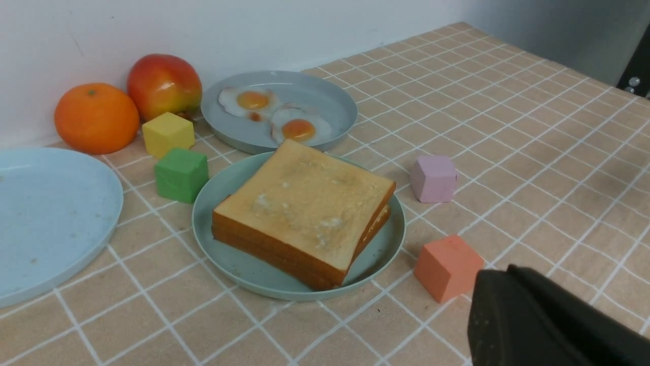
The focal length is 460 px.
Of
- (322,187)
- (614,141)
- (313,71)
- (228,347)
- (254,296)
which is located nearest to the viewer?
(228,347)

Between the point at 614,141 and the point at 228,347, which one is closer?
the point at 228,347

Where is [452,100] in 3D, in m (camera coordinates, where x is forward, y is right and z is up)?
(0.654, 0.177, 0.126)

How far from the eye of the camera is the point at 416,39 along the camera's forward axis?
0.844 m

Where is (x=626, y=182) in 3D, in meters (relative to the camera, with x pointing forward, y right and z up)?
(0.526, 0.341, 0.007)

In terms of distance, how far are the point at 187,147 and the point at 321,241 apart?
214 mm

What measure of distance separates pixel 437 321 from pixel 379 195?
11.2 centimetres

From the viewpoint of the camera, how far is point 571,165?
1.781 feet

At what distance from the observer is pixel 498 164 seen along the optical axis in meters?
0.530

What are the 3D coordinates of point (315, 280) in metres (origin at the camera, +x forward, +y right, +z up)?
(0.348, -0.009, -0.069)

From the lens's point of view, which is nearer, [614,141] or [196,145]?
[196,145]

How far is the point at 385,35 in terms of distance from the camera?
31.33 inches

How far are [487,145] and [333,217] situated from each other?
0.284 meters

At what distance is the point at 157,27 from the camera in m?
0.508

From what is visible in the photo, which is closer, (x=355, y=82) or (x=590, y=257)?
(x=590, y=257)

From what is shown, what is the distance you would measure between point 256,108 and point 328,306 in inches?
11.63

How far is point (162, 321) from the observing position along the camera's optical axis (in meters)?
0.325

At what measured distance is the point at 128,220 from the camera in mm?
401

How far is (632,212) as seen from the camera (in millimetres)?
482

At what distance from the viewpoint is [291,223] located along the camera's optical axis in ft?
1.170

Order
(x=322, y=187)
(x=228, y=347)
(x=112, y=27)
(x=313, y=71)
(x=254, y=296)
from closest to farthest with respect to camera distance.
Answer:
(x=228, y=347) → (x=254, y=296) → (x=322, y=187) → (x=112, y=27) → (x=313, y=71)

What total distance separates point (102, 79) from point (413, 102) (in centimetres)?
38.8

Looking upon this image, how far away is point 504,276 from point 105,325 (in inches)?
11.63
